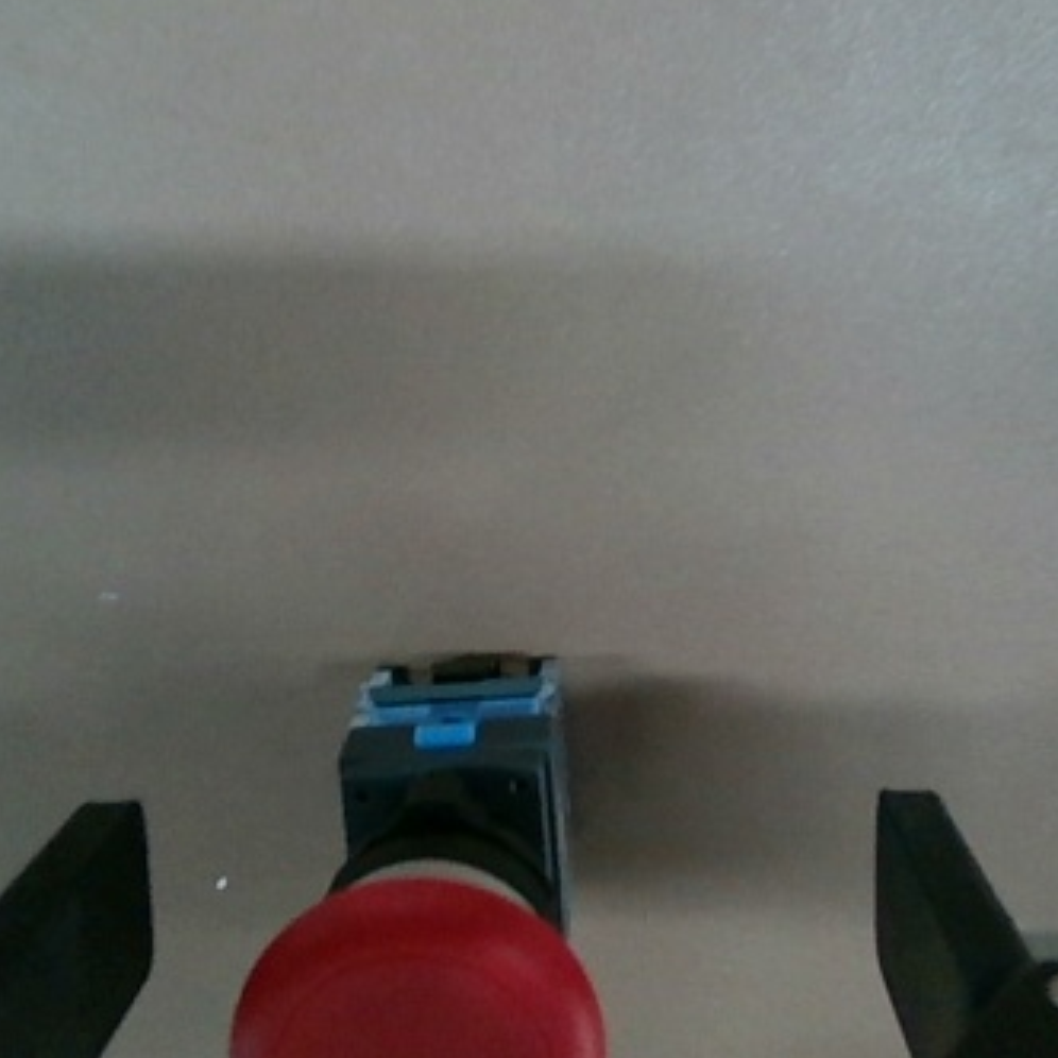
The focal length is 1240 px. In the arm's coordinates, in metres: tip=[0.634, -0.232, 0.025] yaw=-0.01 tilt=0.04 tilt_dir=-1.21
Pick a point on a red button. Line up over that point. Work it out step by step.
Red button: at (412, 995)
Going straight down, the gripper lands at: (518, 824)
Gap right in the picture ≈ -0.009 m
Gap up in the picture ≈ 0.003 m
Picture right, in the arm's axes = (cos(yaw), sin(yaw)) = (cos(-0.01), sin(-0.01)) = (1.000, -0.010)
Picture up, in the arm's axes = (-sin(yaw), cos(yaw)) = (0.010, 1.000)
Move = gap right × picture right + gap up × picture up = -0.009 × (1.000, -0.010) + 0.003 × (0.010, 1.000) = (-0.009, 0.003) m
New position = tip + move = (0.634, -0.232) + (-0.009, 0.003) = (0.625, -0.229) m
Length of the move = √((-0.009)² + 0.003²) = 0.009 m
Lined up already (within 0.02 m)? 0.009 < 0.02, so yes
